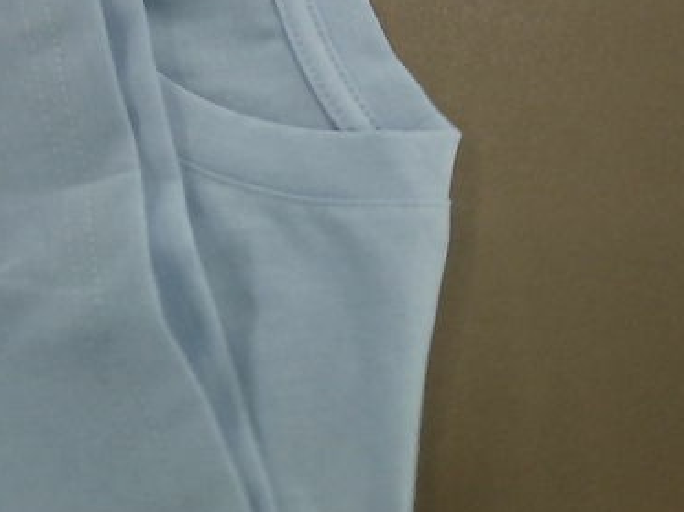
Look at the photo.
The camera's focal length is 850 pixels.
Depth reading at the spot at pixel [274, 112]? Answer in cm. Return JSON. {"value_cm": 21.4}
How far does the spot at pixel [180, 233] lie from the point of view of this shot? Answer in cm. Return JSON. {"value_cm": 20.4}
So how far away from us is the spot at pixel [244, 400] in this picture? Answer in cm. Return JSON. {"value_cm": 19.6}
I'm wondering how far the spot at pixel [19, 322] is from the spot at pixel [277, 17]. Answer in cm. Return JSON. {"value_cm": 10.0}
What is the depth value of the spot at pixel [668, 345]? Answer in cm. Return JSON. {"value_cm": 21.1}
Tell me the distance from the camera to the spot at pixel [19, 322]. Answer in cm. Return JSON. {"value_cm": 19.4}
